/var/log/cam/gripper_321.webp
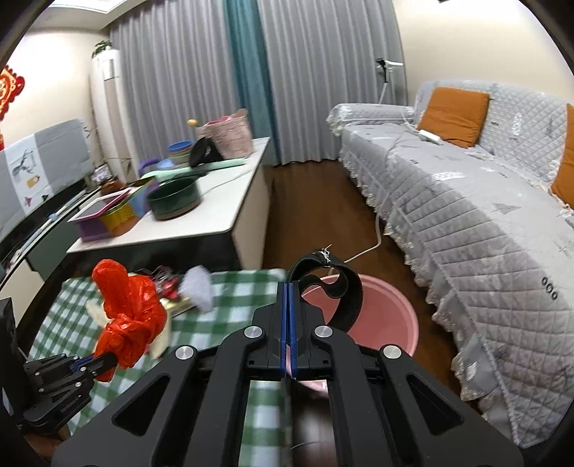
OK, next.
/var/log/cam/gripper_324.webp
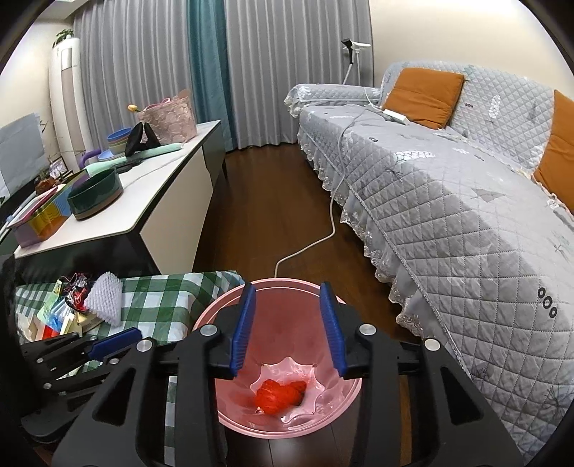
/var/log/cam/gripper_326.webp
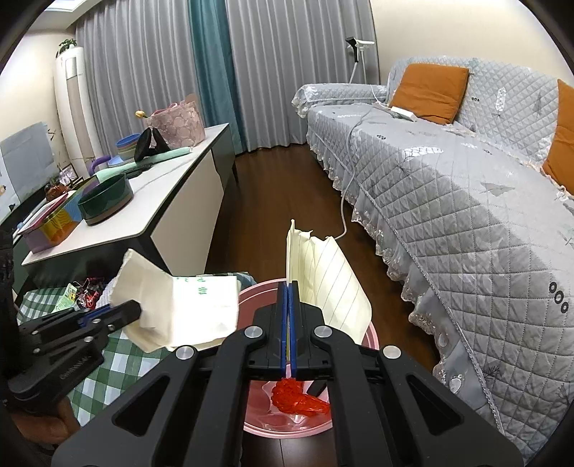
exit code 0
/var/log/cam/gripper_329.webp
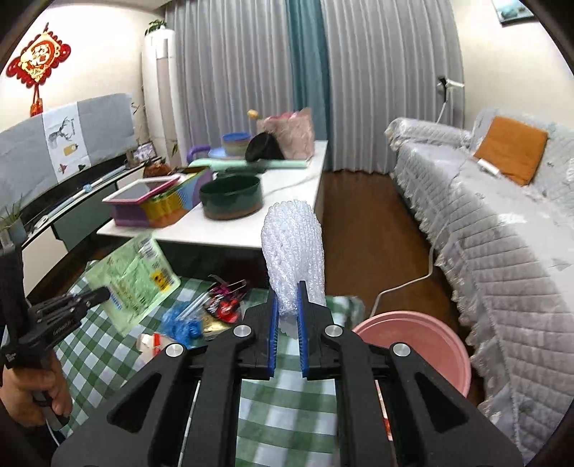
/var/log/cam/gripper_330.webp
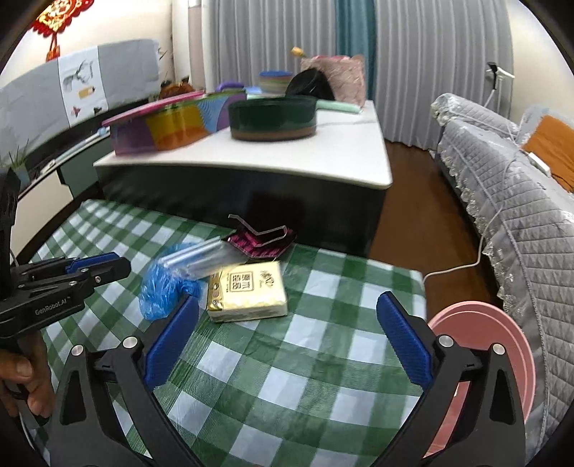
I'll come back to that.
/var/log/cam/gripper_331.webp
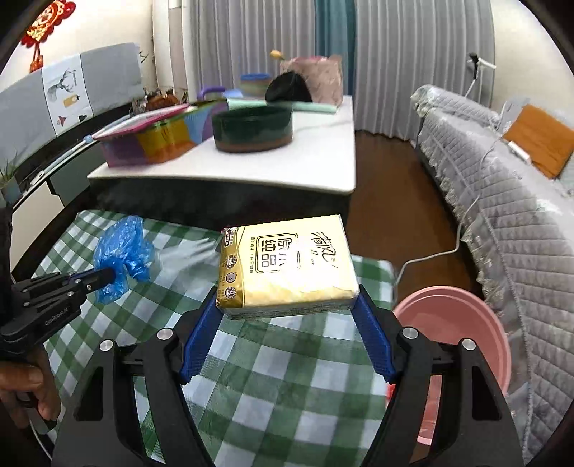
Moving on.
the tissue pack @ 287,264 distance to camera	0.11 metres.
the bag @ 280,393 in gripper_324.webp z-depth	0.33 metres.
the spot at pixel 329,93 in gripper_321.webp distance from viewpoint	1.78 metres.
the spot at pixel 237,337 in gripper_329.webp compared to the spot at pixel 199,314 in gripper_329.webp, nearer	The spot at pixel 237,337 in gripper_329.webp.
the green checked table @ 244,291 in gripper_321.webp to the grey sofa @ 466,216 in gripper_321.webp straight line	0.52 metres.
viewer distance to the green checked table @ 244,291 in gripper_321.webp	0.40 metres.
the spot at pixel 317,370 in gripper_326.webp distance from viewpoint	0.07 metres.
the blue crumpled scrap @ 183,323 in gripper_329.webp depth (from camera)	0.31 metres.
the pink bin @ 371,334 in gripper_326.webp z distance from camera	0.27 metres.
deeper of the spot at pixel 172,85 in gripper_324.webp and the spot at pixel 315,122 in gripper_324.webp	The spot at pixel 172,85 in gripper_324.webp.
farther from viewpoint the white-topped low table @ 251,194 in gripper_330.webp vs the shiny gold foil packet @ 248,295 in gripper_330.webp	The white-topped low table.
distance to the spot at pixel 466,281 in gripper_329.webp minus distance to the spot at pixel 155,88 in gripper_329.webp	-0.90 metres.
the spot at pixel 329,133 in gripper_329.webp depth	1.91 metres.
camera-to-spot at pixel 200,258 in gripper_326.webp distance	0.54 metres.
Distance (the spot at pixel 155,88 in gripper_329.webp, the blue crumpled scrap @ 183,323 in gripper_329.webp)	2.14 metres.
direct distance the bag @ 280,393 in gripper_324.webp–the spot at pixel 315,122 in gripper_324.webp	1.15 metres.
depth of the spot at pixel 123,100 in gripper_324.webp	1.40 metres.
